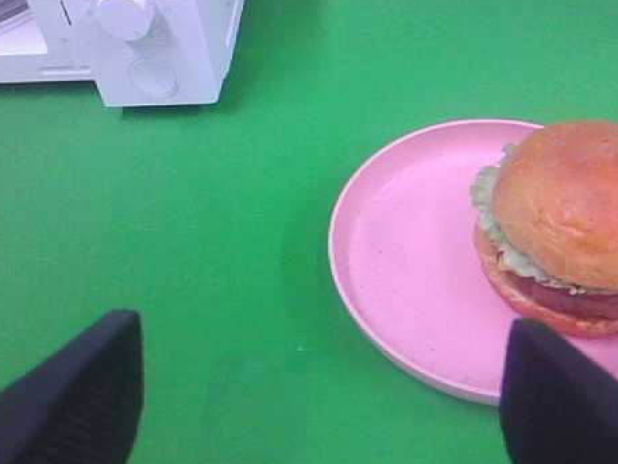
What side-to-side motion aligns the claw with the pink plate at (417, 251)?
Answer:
To line the gripper up with the pink plate, it needs to move 0.063 m to the right.
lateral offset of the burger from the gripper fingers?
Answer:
Measured left/right from the fingertips, the burger sits 0.132 m to the right.
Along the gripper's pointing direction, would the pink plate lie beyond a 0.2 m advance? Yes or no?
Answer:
yes
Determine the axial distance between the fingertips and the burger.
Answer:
Depth-wise, along the approach, the burger lies in front of the fingers by 0.202 m.
